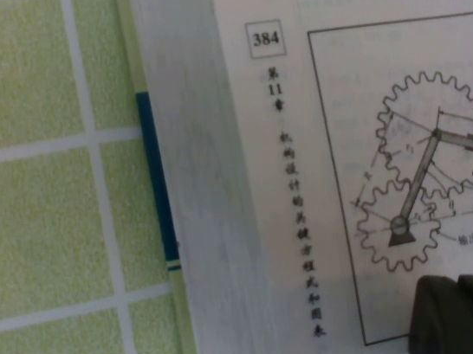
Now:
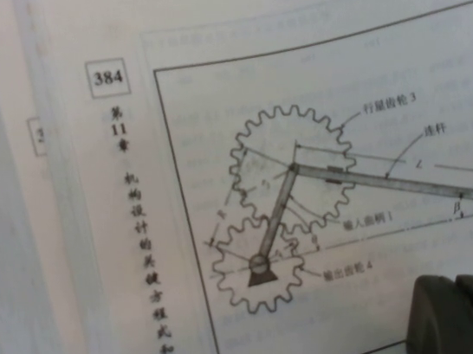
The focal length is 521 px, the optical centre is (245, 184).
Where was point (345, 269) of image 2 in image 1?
out of view
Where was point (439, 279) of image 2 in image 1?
on the gripper
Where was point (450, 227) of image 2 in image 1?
out of view
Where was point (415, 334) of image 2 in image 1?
on the gripper
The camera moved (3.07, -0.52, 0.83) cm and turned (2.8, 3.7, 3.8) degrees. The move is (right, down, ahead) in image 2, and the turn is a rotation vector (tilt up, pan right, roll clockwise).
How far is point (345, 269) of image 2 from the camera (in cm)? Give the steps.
Match in image 1: out of view, so can't triangulate
Depth: about 14.6 cm
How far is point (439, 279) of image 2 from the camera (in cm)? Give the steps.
Match in image 1: it moves with the camera, so can't triangulate
Depth: about 11.0 cm
